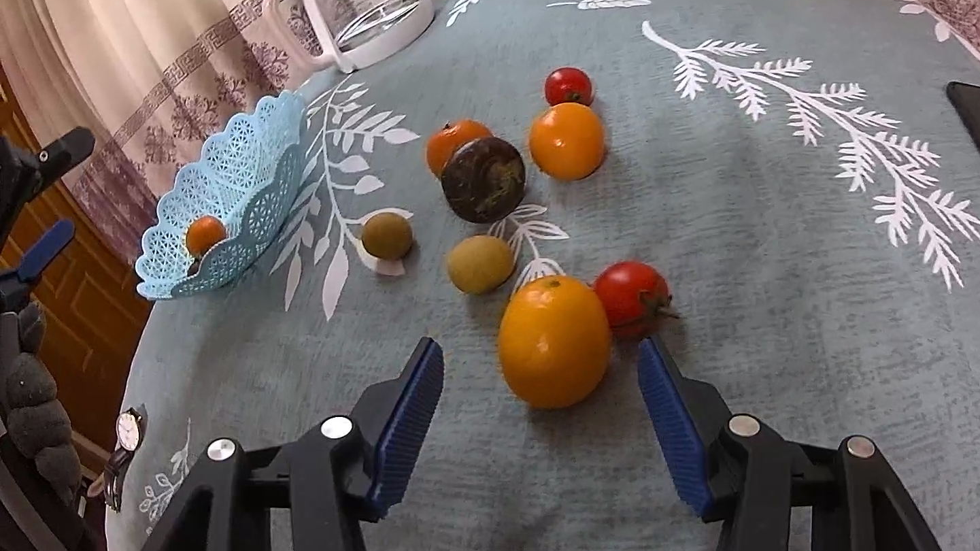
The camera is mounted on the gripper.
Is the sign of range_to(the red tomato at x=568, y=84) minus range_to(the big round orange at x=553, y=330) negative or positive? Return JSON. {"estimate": "positive"}
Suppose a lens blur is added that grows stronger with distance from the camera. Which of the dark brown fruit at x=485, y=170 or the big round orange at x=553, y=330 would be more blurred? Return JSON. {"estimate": "the dark brown fruit"}
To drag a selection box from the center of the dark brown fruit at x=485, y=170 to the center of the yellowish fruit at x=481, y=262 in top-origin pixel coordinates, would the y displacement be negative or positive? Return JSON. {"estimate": "positive"}
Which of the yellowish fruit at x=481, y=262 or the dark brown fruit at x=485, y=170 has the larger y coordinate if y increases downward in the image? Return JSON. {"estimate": "the yellowish fruit"}
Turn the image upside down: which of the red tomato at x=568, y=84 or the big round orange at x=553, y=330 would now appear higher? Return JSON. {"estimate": "the big round orange"}
